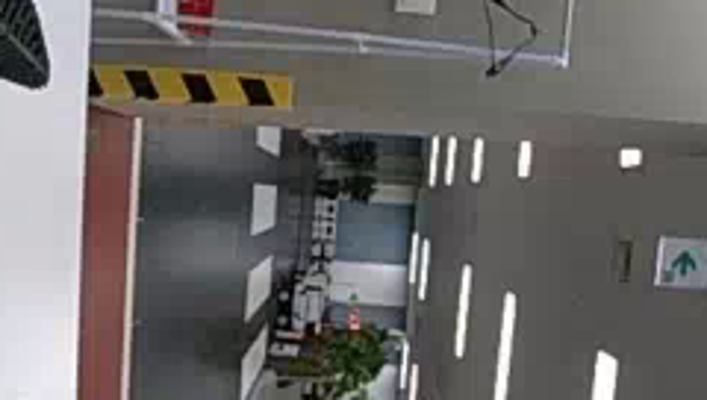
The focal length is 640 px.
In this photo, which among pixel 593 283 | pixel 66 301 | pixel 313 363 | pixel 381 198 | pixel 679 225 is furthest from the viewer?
pixel 381 198

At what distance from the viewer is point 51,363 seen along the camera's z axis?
1.461ft

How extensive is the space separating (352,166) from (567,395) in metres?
6.620

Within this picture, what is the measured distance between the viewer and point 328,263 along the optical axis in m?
10.797

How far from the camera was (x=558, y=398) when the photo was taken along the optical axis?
487.0 cm

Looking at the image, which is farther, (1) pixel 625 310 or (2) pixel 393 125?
(1) pixel 625 310

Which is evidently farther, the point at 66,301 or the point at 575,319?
the point at 575,319

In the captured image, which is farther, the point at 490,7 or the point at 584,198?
the point at 584,198

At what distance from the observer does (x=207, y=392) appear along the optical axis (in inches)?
192.38

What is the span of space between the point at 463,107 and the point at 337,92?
1.292ft

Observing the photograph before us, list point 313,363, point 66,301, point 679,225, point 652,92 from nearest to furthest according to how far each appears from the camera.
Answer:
point 66,301 < point 652,92 < point 679,225 < point 313,363

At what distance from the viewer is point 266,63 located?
6.610 ft

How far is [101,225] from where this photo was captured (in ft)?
8.666

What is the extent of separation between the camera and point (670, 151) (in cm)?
267.8

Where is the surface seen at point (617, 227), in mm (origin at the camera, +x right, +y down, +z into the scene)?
(1635, 182, 4123)

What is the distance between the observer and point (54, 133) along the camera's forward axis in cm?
43.4

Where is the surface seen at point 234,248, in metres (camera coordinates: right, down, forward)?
(-1.079, 0.439, 5.653)

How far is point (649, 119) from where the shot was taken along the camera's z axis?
2019 mm

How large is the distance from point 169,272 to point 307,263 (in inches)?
280.67

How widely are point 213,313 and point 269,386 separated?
3.571 metres

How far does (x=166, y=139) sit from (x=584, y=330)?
10.085 ft

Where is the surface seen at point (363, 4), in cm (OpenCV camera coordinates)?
(2.6, -60.3, 202.6)

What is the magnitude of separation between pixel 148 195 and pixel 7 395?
116.31 inches
